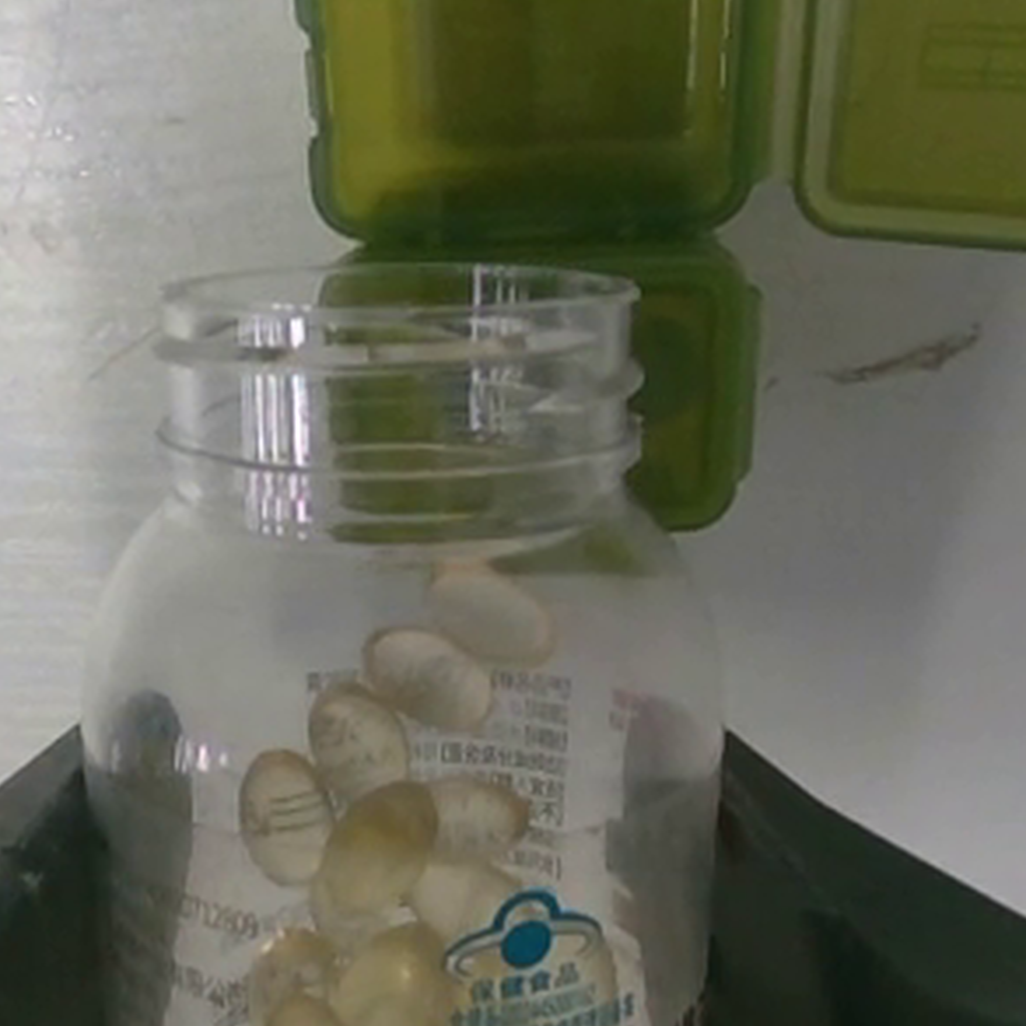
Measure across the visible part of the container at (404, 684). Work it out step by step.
Actual span ≈ 4.6 cm
Opposite edges: (103, 822), (709, 822)
Span in the image = 709 - 103 = 606 px
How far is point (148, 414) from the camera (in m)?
0.161
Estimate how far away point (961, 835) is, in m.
0.181
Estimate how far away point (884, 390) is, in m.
0.152
